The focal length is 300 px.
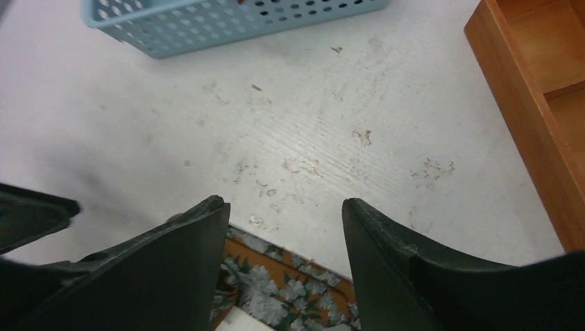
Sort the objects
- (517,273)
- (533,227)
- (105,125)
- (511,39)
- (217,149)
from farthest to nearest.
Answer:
(105,125), (217,149), (533,227), (511,39), (517,273)

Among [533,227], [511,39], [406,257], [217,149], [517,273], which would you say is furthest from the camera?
[217,149]

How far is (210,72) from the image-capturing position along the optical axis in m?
0.334

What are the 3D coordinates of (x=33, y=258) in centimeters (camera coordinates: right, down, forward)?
(-30.5, 11.1, 35.1)

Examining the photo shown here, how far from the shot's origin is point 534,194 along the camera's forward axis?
0.253 metres

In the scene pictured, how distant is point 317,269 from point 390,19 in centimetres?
25.6

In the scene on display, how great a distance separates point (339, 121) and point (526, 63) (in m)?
0.153

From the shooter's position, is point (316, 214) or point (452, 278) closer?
point (452, 278)

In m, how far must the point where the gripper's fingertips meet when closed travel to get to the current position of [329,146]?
0.156

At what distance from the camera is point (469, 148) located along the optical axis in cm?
26.8

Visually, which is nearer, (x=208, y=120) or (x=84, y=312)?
(x=84, y=312)

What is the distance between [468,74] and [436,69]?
2.8 centimetres

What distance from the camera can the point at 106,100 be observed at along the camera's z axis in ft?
1.178

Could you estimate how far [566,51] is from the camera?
10.11 inches

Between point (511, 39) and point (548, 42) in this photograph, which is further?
point (548, 42)

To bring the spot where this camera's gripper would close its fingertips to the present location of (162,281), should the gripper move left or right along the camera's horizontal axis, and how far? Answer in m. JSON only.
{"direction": "left", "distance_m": 0.030}

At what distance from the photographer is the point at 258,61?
12.75 inches

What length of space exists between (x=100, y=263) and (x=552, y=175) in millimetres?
292

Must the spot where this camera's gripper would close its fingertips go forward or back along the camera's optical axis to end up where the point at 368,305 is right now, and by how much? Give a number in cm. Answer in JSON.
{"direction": "back", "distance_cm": 4.2}

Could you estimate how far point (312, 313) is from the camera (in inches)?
10.55

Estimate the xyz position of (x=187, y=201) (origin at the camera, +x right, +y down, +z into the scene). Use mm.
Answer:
(-109, 39, 319)

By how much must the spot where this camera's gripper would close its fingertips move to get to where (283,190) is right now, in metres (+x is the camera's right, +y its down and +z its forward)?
(-0.003, 0.007, 0.150)

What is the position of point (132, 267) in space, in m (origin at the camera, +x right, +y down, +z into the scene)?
(-0.034, 0.022, 0.063)

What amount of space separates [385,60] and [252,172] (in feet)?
0.568

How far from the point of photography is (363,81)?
0.297 m

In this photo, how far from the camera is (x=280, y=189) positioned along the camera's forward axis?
300 mm

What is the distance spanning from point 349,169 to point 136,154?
238mm
